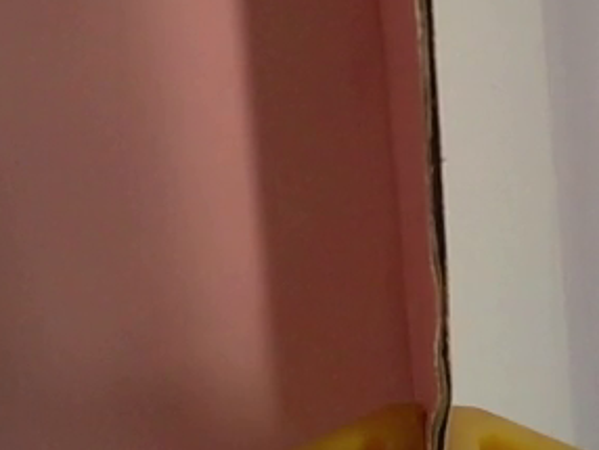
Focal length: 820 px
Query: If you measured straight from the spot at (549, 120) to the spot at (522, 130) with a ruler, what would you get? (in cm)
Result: 5.8
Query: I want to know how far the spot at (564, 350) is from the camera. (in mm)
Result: 521
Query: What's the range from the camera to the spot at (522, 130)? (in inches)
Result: 17.2
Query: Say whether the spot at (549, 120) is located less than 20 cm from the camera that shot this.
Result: no
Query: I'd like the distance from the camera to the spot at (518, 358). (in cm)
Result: 43.0
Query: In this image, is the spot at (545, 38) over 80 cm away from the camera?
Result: no
